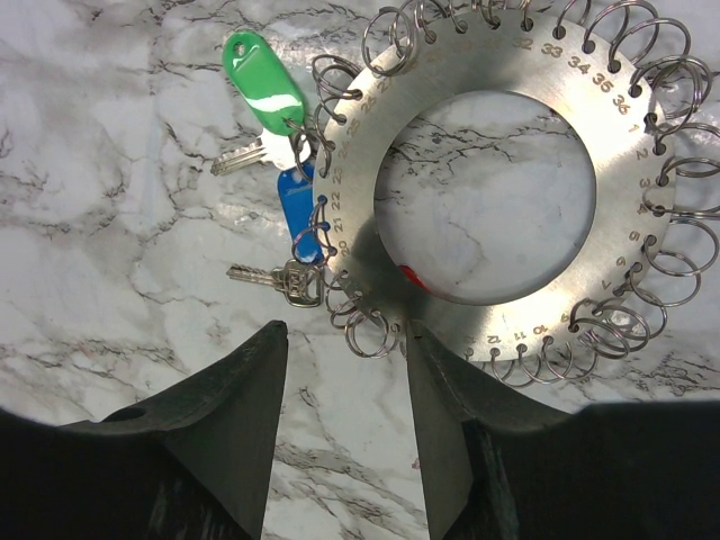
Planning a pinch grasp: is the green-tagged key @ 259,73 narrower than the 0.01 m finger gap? Nope.
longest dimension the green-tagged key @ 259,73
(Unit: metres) 0.044
